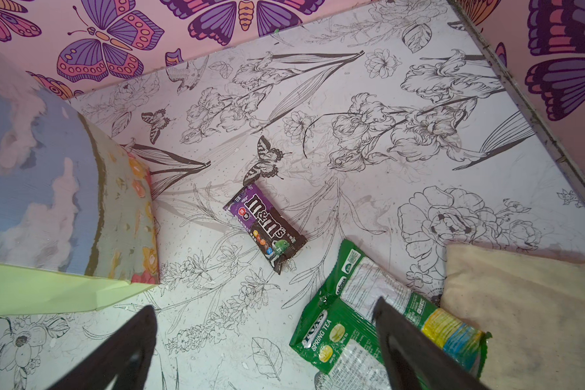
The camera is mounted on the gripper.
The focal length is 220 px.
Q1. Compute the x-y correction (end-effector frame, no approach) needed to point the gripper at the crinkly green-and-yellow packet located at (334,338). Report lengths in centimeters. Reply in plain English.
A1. It needs 7.2 centimeters right and 14.2 centimeters down.

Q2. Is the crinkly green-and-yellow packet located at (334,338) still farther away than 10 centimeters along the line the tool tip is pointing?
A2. Nope

